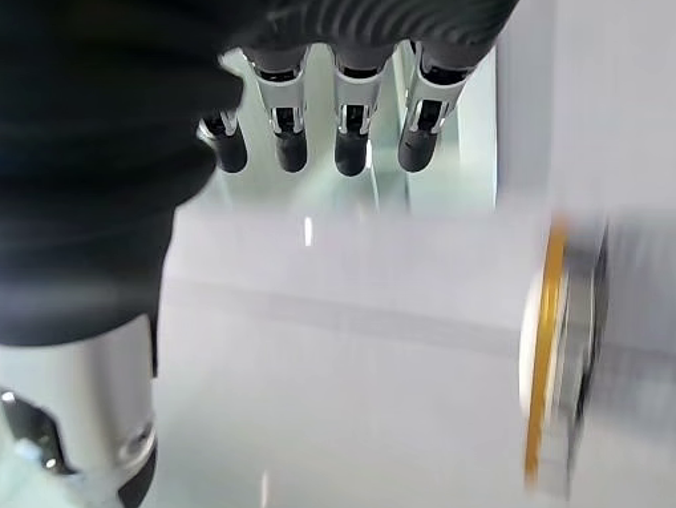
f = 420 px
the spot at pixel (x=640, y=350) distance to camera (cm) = 49.3
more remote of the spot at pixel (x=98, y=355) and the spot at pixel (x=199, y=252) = spot at pixel (x=199, y=252)
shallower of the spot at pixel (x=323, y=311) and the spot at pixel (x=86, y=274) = spot at pixel (x=86, y=274)
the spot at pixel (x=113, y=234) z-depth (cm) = 6.1
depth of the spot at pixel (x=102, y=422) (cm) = 9.4
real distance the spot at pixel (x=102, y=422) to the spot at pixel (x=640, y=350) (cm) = 57.0
